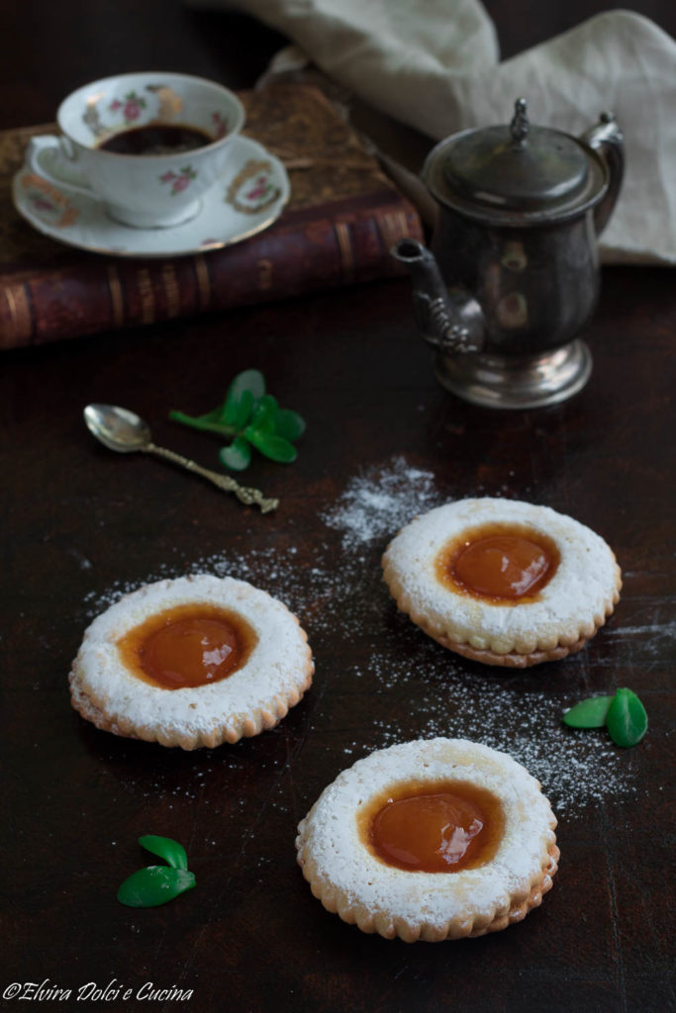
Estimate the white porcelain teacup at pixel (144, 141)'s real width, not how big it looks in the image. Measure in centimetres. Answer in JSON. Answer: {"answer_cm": 9.8}
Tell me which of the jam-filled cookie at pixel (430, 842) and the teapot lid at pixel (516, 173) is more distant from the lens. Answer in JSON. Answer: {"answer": "teapot lid"}
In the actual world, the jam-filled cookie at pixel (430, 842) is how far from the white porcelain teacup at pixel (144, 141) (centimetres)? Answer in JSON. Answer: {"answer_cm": 37.7}
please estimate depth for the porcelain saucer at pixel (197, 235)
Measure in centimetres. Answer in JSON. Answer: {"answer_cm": 79.4}
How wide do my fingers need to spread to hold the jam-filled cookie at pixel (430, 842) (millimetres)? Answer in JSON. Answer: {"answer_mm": 84}
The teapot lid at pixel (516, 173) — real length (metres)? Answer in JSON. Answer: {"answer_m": 0.073}
